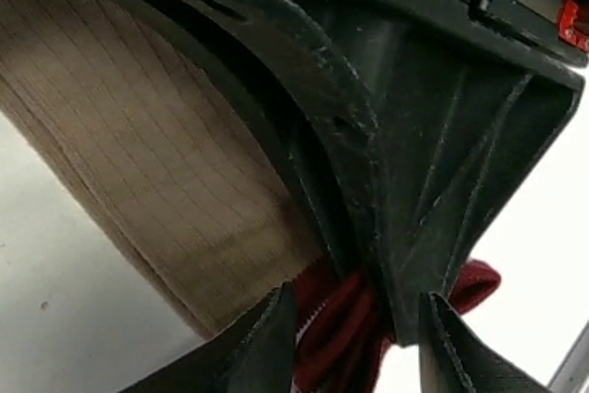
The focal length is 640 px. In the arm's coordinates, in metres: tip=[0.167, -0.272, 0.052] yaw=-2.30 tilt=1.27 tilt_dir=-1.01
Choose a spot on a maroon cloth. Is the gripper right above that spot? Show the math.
Maroon cloth: at (344, 341)
Going straight down, the gripper lands at: (347, 305)
Offset right in the image ≈ 0.001 m
Offset up in the image ≈ -0.009 m
Image right, in the arm's axes = (cos(yaw), sin(yaw)) = (cos(-2.30), sin(-2.30)) = (-0.666, -0.746)
Image up, in the arm's axes = (-sin(yaw), cos(yaw)) = (0.746, -0.666)
Move = offset right × image right + offset up × image up = 0.001 × (-0.666, -0.746) + (-0.009) × (0.746, -0.666) = (-0.007, 0.005) m
Target = tip + move = (0.167, -0.272) + (-0.007, 0.005) = (0.160, -0.267) m
Length of the move = √((-0.007)² + 0.005²) = 0.009 m
Lined up (within 0.02 m)? 0.009 < 0.02, so yes
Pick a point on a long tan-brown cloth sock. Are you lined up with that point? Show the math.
Long tan-brown cloth sock: at (128, 122)
Going straight down, the gripper lands at: (347, 305)
Offset right in the image ≈ -0.045 m
Offset up in the image ≈ 0.046 m
Image right, in the arm's axes = (cos(yaw), sin(yaw)) = (cos(-2.30), sin(-2.30)) = (-0.666, -0.746)
Image up, in the arm's axes = (-sin(yaw), cos(yaw)) = (0.746, -0.666)
Move = offset right × image right + offset up × image up = -0.045 × (-0.666, -0.746) + 0.046 × (0.746, -0.666) = (0.064, 0.003) m
Target = tip + move = (0.167, -0.272) + (0.064, 0.003) = (0.231, -0.269) m
Length of the move = √(0.064² + 0.003²) = 0.064 m
Lined up (within 0.02 m)? 0.064 ≥ 0.02, so no
